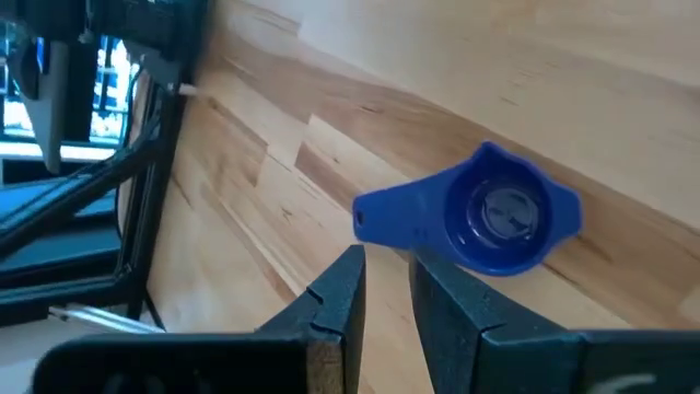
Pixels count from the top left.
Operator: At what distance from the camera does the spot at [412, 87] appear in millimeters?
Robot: roughly 209 mm
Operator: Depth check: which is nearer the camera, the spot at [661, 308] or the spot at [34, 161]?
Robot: the spot at [661, 308]
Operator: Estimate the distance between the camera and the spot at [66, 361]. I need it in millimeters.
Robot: roughly 34 mm
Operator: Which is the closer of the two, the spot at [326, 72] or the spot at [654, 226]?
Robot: the spot at [654, 226]
